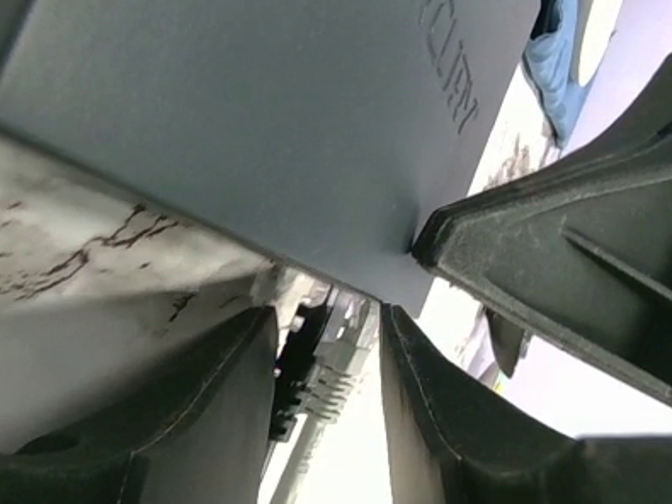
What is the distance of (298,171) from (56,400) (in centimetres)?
5.0

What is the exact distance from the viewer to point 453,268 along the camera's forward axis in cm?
14.4

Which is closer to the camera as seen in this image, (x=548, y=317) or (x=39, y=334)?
(x=39, y=334)

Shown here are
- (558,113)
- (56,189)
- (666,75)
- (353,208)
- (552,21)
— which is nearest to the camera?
(56,189)

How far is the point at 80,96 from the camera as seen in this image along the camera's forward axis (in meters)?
0.046

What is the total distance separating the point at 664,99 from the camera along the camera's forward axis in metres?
0.191

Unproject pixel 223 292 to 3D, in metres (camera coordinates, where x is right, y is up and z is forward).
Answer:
(-0.022, -0.008, 0.132)

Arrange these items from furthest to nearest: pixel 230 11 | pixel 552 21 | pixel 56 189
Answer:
pixel 552 21 > pixel 56 189 > pixel 230 11

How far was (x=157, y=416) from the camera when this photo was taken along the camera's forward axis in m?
0.086

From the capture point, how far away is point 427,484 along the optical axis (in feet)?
0.208

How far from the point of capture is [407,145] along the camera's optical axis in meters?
0.120

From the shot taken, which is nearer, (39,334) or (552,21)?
(39,334)

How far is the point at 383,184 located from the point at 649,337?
10.3 centimetres

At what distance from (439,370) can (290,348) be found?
5.8 cm

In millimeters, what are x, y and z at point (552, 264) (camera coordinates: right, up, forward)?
(51, -3, 158)

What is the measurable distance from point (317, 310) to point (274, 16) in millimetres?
102

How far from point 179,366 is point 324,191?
0.120 feet

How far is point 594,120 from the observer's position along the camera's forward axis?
70.1 centimetres

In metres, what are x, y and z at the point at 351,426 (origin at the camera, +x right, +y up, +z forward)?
(0.006, -0.070, 0.271)

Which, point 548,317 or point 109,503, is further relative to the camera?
point 548,317

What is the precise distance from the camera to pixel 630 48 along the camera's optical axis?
0.687m

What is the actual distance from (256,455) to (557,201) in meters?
0.087

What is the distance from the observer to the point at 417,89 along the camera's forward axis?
0.114m
